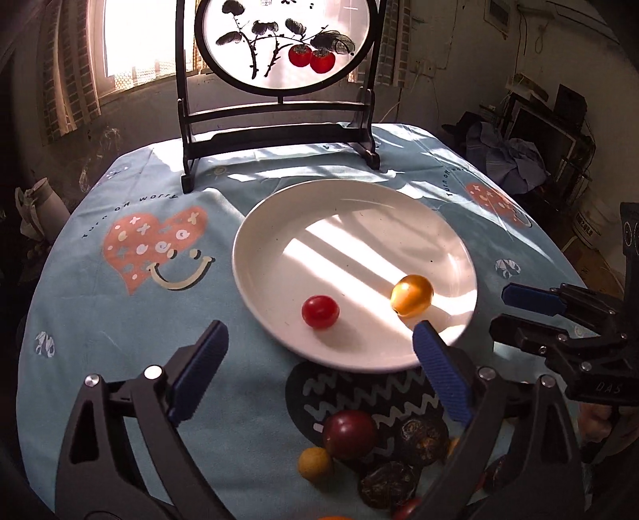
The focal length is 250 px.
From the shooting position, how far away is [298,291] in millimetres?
232

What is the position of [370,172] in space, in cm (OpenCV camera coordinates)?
(9.4, -15.3, 43.6)

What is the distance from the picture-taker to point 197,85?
71.6 cm

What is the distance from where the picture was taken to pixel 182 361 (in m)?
0.077

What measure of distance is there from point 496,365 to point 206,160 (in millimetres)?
554

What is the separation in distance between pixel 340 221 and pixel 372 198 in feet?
0.207

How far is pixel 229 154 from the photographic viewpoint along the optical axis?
17.19 inches

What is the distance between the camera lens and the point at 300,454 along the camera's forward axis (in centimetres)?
13.7

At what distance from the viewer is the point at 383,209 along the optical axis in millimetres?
330

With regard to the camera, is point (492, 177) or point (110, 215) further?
point (492, 177)

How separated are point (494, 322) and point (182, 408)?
160mm

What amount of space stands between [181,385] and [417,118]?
1362 millimetres

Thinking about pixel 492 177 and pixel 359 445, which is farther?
pixel 492 177

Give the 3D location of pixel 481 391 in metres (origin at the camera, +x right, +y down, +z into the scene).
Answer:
(0.055, 0.047, 0.061)

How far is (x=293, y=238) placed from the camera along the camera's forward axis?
0.281 meters

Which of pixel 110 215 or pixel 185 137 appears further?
pixel 185 137

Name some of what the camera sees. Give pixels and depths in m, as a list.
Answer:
- white plate [280, 320]: 0.195 m
- small yellow fruit [314, 464]: 0.118 m
- dark wooden stand [280, 132]: 0.413 m
- red cherry tomato [320, 311]: 0.193 m
- dark plum [350, 434]: 0.125 m
- yellow-orange tomato [411, 295]: 0.202 m

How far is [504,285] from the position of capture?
25.4 cm
